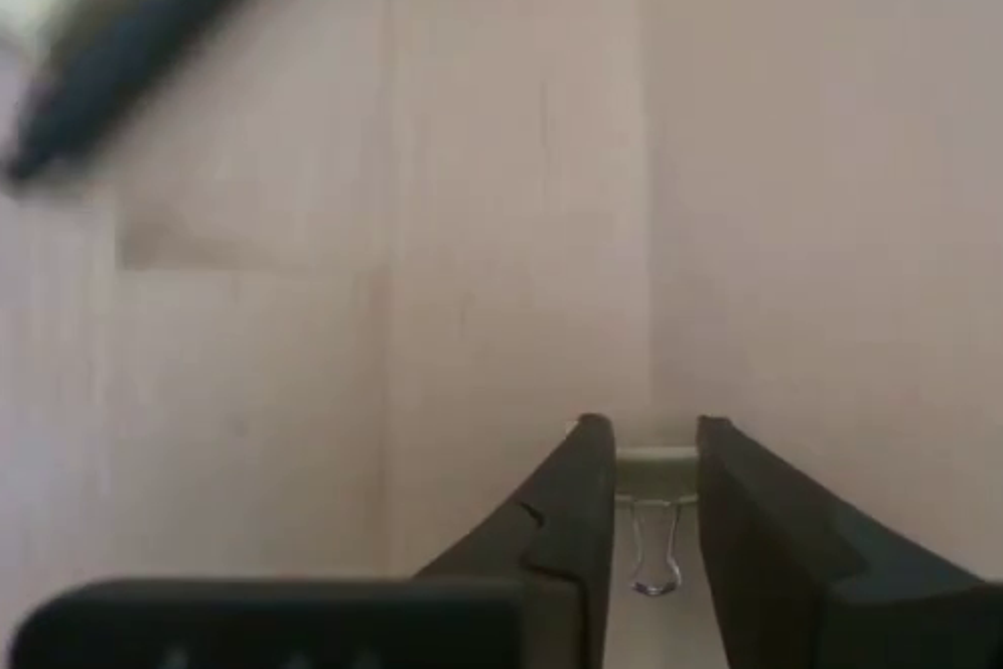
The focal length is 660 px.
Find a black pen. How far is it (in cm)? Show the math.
Location: (103, 75)
Opposite edges: (83, 42), (138, 95)
Size in the image = sqrt((138 - 83)**2 + (95 - 42)**2) = 76 px
Actual size ~ 1.3 cm
Distance = focal length * actual size / size in the image = 660 * 1.3 / 76 = 11.3 cm
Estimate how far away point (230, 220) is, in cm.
11.6
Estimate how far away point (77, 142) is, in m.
0.111
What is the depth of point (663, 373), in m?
0.115
